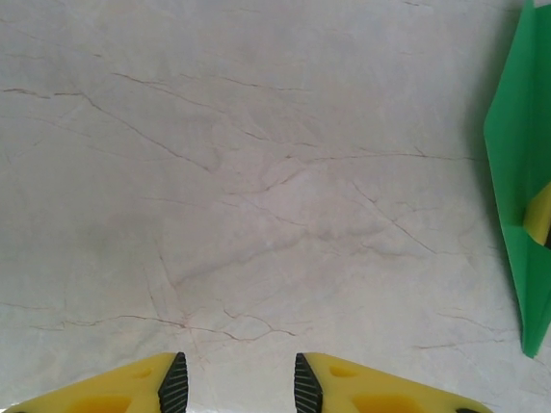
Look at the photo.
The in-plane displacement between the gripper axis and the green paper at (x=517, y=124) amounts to 15.4 centimeters to the right and 3.4 centimeters up.
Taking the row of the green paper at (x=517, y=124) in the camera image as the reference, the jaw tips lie below it.
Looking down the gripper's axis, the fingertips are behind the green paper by 14.2 centimeters.
